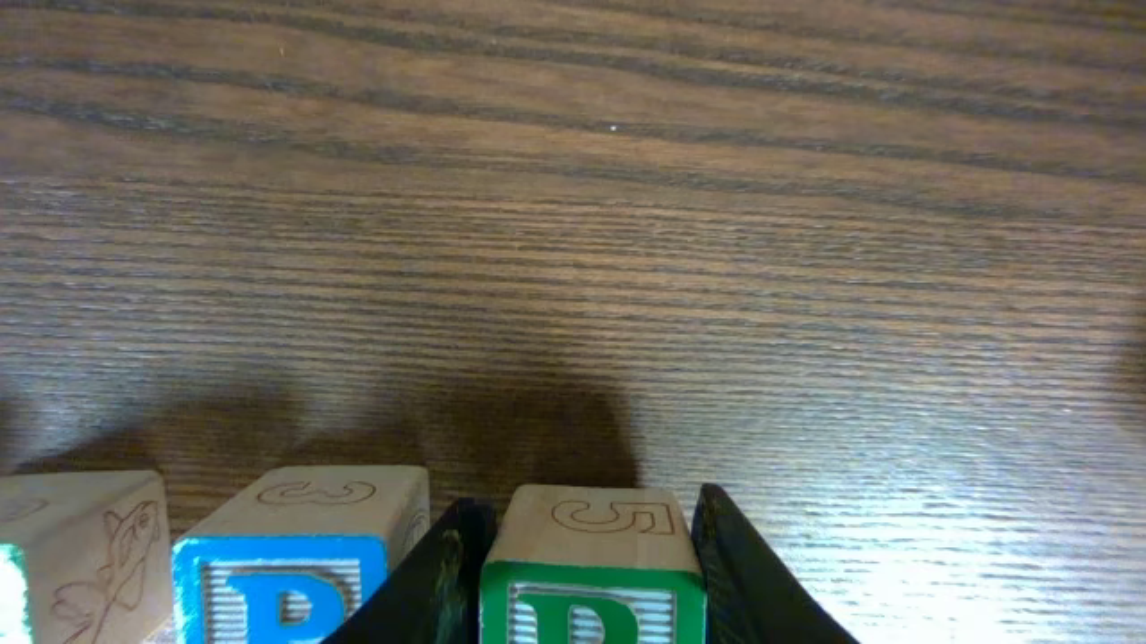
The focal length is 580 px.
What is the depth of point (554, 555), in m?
0.08
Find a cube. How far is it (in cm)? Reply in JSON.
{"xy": [591, 573], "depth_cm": 8.1}
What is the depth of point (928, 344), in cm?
11.5
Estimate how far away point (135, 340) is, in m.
0.11
